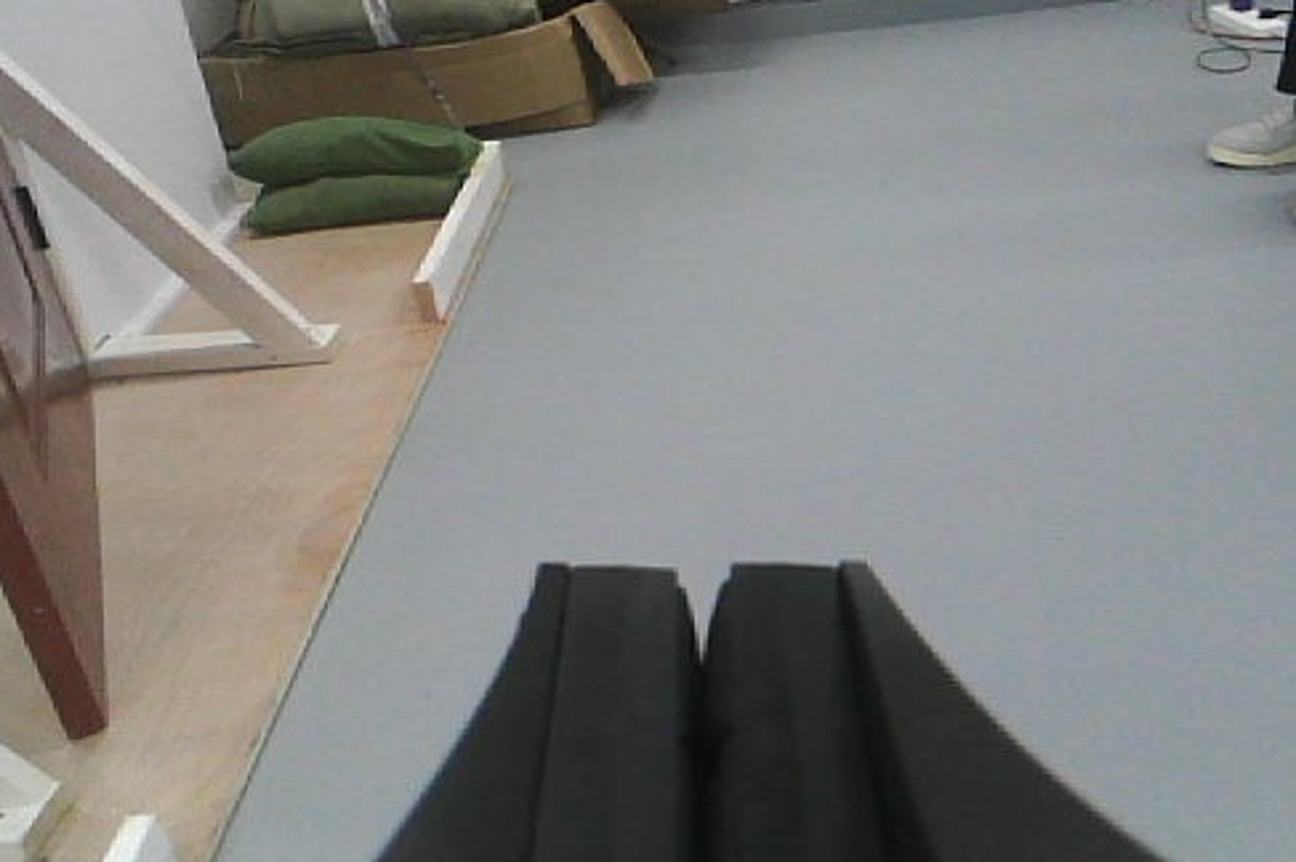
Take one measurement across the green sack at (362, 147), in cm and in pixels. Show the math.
True span ~ 48.0 cm
Endpoints: (229, 156), (476, 141)
Span in the image = sqrt((476 - 229)**2 + (156 - 141)**2) = 247 px
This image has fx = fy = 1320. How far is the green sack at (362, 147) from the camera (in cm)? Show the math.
Depth = focal length * true span / span in the image = 1320 * 48.0 / 247 = 256.5 cm
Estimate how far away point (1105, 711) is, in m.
1.31
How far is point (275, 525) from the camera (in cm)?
173.1
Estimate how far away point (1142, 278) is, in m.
2.09
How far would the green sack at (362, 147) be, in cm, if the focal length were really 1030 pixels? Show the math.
Depth = focal length * true span / span in the image = 1030 * 48.0 / 247 = 200.2 cm
